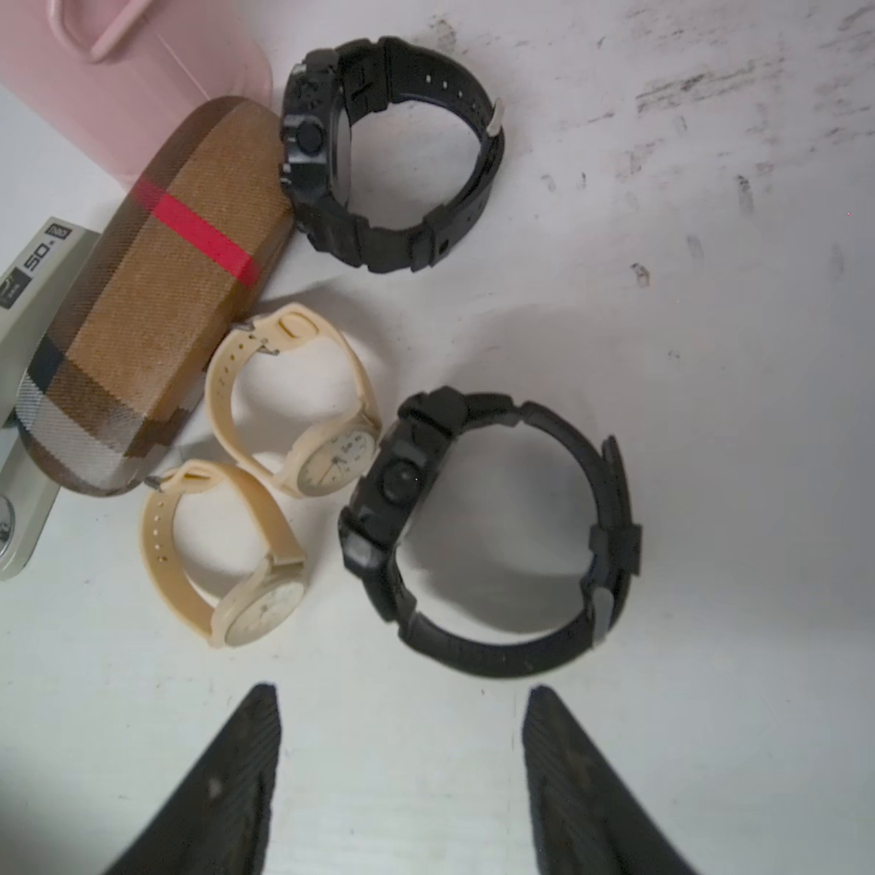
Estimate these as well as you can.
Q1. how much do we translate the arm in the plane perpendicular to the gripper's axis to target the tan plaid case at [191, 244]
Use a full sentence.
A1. In its own frame, the gripper should go toward the tan plaid case by 0.075 m to the left and 0.066 m up.

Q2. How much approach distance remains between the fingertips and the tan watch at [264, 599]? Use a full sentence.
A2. Along where the gripper points, the separation between its tips and the tan watch at [264, 599] is 0.054 m.

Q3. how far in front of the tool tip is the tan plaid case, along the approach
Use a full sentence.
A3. The fingertips would draw even with the tan plaid case after a forward move of 0.126 m.

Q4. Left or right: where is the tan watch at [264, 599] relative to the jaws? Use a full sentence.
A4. With the gripper as reference, the tan watch at [264, 599] sits to the left.

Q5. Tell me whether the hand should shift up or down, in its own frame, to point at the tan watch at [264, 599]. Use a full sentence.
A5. In the gripper's frame, pointing straight at the tan watch at [264, 599] requires the gripper to move down.

